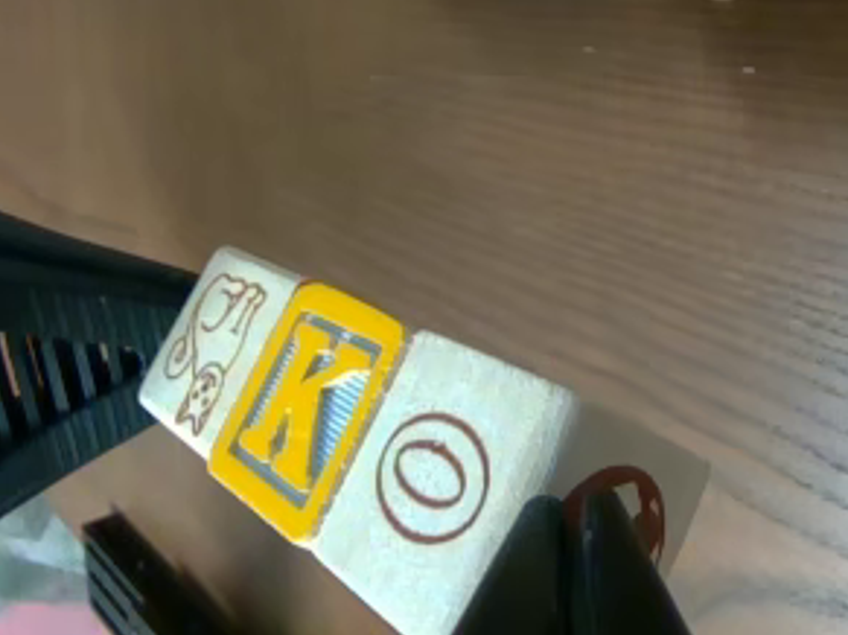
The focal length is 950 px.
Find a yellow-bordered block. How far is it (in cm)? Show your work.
Position in the image: (327, 362)
Edges: (254, 508), (357, 302)
Size in the image = sqrt((357 - 254)^2 + (508 - 302)^2) = 230 px
Physical size ≈ 3.1 cm
Depth = focal length * physical size / size in the image = 950 * 3.1 / 230 = 12.8 cm
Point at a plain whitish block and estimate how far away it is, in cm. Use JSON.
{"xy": [202, 362], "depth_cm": 14.9}
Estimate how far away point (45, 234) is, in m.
0.17
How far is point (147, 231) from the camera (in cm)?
51.9
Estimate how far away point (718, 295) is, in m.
0.23
